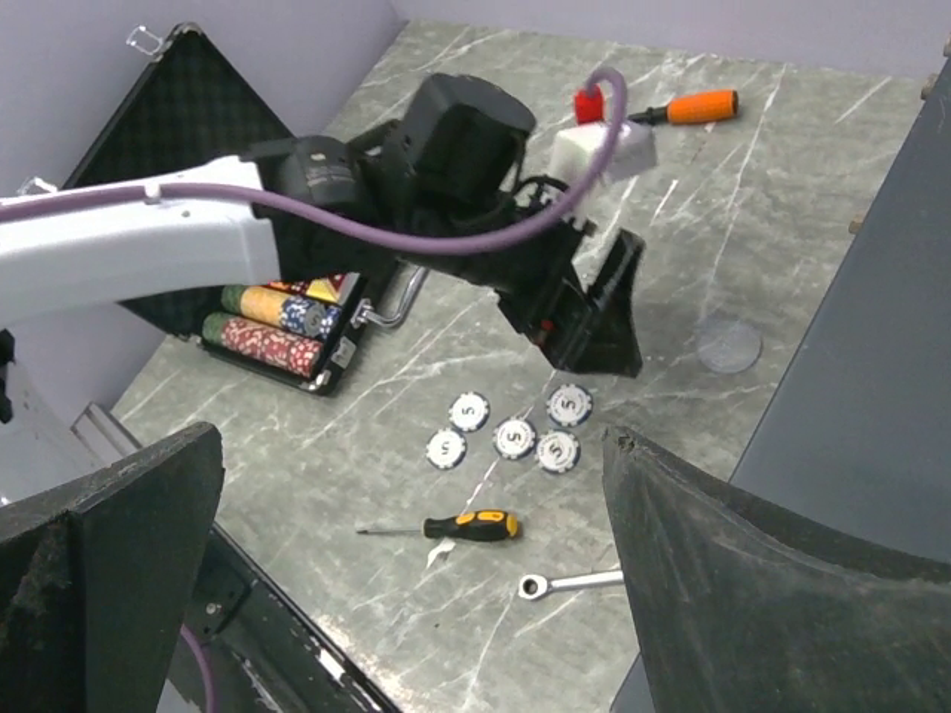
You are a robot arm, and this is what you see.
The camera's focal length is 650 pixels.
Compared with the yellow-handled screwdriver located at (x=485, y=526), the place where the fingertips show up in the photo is higher.
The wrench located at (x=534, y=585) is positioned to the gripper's right.
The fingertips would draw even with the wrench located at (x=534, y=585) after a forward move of 11.1 centimetres.
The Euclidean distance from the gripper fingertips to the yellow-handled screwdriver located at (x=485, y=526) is 40.8 centimetres.
